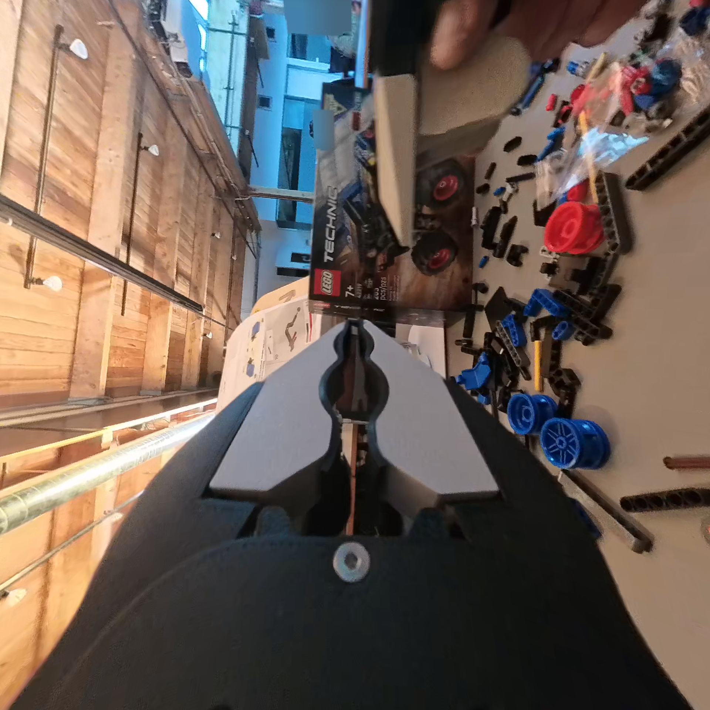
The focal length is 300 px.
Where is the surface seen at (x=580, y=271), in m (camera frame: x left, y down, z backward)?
(-0.139, -0.051, -0.183)

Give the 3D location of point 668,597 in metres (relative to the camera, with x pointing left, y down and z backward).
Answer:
(-0.149, 0.115, -0.142)

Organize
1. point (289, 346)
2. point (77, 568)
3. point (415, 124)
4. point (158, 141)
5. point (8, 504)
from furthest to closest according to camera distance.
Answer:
point (158, 141)
point (77, 568)
point (8, 504)
point (289, 346)
point (415, 124)

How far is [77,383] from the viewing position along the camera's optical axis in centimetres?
304.7

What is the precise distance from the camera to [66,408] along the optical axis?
2.689 metres

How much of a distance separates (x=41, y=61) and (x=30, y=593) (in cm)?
475.5

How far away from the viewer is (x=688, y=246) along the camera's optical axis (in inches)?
5.61

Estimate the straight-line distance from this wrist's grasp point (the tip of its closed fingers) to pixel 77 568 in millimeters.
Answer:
4508

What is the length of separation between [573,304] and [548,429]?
8.6 centimetres

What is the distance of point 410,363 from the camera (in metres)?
0.103

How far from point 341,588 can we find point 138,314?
5088 mm

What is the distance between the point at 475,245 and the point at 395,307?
0.120 metres

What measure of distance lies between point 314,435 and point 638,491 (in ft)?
0.614

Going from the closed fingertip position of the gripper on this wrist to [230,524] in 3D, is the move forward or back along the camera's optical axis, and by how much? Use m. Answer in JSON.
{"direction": "back", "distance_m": 0.094}

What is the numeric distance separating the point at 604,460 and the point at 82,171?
14.958 ft

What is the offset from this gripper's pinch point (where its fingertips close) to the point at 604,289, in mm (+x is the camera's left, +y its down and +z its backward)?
(-150, -24, -27)

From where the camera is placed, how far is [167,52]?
350.8 centimetres

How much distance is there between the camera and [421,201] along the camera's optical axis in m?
0.350

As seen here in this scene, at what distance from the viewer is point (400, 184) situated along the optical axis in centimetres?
13.2

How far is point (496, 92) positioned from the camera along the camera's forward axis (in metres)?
0.115

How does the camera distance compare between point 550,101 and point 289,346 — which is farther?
point 289,346

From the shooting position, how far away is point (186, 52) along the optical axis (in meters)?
3.329

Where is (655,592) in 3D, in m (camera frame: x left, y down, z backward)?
(-0.148, 0.117, -0.147)

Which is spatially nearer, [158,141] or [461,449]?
[461,449]

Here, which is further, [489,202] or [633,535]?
[489,202]

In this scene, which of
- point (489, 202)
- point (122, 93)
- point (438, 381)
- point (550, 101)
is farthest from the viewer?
point (122, 93)

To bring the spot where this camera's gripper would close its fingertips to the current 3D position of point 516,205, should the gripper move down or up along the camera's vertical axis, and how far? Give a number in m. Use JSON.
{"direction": "up", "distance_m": 0.124}
